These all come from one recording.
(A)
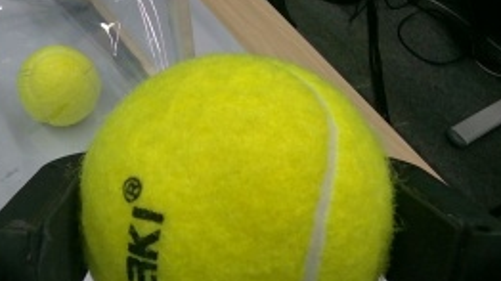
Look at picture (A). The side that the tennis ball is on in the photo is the left.
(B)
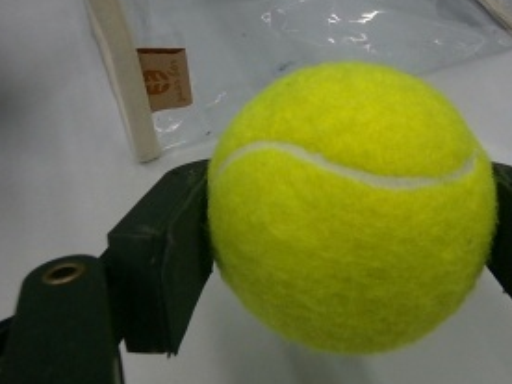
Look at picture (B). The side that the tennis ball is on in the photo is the right.
